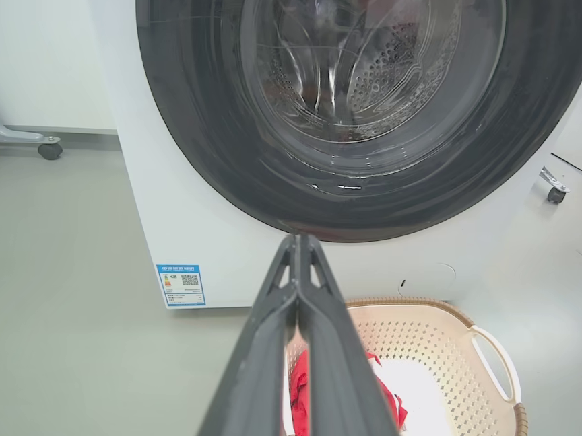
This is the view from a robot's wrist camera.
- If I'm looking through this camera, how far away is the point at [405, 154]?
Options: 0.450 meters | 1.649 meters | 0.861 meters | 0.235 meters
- 0.450 meters
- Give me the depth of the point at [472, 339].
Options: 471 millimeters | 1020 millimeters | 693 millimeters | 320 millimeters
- 471 millimeters
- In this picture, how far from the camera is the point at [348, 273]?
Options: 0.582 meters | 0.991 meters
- 0.582 meters
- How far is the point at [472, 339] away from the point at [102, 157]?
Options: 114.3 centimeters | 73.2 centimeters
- 114.3 centimeters
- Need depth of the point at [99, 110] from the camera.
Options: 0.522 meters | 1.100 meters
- 1.100 meters
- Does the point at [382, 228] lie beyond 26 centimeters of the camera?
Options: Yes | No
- Yes
